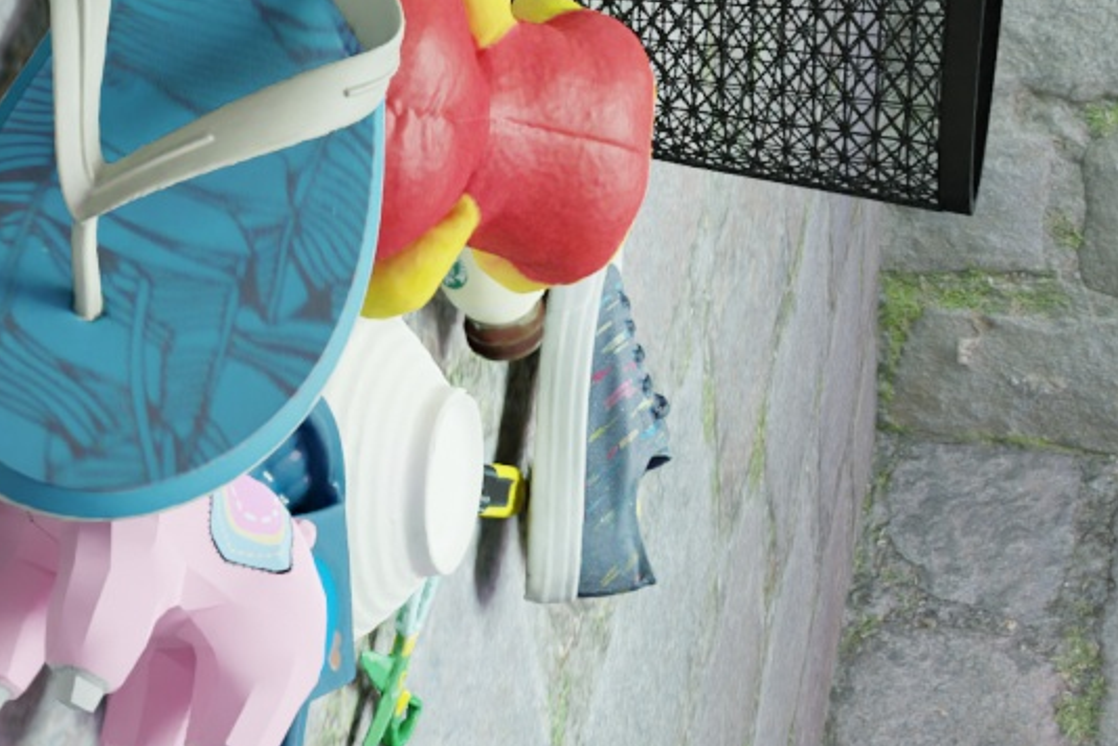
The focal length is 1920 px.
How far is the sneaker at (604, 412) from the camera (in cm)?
108.3
